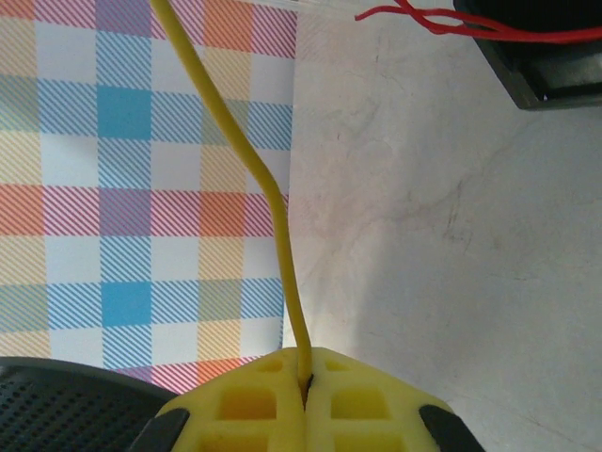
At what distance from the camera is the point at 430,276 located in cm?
29.7

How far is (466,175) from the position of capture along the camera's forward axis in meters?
0.260

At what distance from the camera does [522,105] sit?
7.00 inches

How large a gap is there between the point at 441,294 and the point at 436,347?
0.042 meters

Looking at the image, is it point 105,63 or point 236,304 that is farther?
point 236,304

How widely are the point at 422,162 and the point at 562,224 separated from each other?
13.2cm

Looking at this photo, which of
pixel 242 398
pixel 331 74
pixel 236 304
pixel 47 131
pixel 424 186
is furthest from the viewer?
pixel 236 304

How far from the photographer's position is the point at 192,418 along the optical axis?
0.061 metres

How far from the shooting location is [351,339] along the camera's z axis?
43.5 centimetres

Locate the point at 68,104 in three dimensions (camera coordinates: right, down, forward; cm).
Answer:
(-38.6, -20.7, 61.9)

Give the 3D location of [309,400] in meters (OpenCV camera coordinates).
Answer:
(0.002, 0.031, 0.066)

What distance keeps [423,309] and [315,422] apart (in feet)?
0.878

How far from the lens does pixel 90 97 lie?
0.626 m

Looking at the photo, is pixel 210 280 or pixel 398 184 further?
pixel 210 280

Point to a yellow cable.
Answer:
[279,217]

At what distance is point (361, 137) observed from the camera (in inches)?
16.26

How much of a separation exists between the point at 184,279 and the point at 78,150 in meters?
0.296

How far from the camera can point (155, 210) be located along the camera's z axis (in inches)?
26.98
